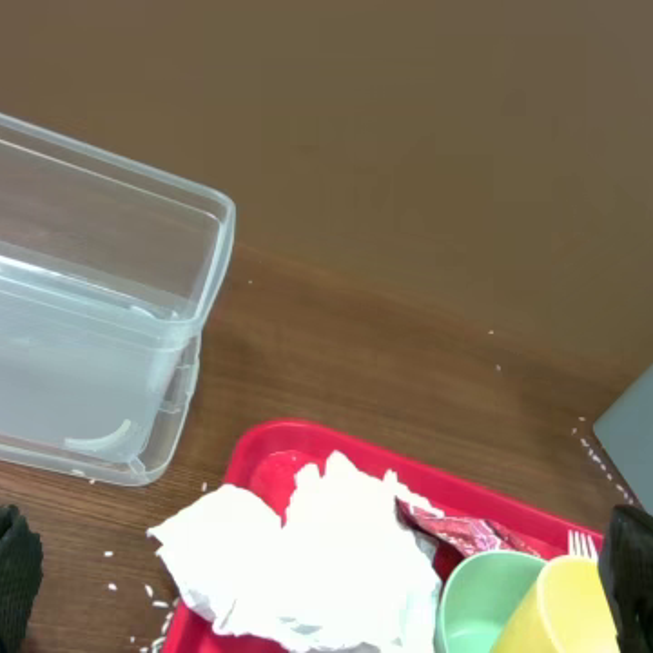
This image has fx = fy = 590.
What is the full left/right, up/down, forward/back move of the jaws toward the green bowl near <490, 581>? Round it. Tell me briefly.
Go 3 inches to the right, 7 inches down and 6 inches forward.

